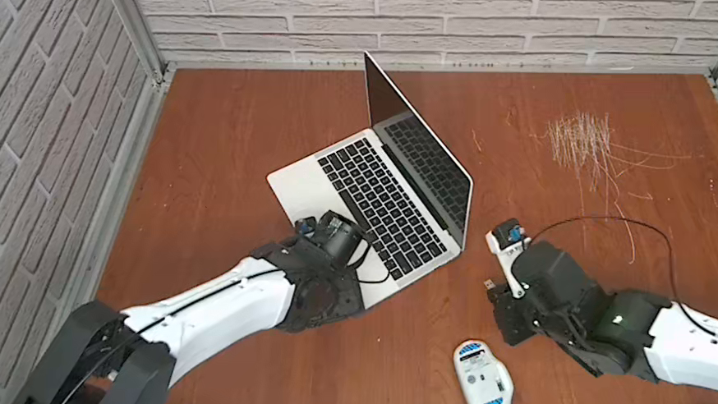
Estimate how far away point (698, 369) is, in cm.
54.7
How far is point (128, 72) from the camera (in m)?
1.171
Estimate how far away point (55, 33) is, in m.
0.920
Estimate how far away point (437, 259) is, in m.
0.961
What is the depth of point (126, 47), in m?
1.171
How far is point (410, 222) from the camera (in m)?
0.995
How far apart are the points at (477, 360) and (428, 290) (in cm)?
13.7
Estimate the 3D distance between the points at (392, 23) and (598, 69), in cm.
45.7
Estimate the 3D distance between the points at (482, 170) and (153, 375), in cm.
72.9
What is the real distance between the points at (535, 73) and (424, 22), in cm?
26.0
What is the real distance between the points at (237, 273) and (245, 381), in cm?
33.3
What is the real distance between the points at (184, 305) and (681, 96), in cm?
103.4
